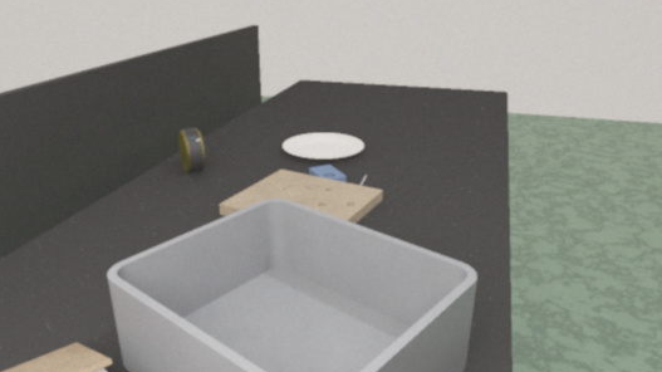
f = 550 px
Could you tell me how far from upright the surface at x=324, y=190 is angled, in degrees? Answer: 89
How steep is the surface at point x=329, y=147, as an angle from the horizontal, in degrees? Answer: 1
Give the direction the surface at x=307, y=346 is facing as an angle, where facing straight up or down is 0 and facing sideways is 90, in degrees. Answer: 0
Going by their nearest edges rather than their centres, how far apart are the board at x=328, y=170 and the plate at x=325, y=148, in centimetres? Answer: 3.2
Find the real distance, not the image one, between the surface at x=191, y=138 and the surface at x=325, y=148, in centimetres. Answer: 30.6
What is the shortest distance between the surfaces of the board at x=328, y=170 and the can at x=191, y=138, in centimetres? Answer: 20.0
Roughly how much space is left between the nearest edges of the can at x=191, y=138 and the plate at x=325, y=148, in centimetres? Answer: 18.0
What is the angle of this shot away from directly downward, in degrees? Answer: 68
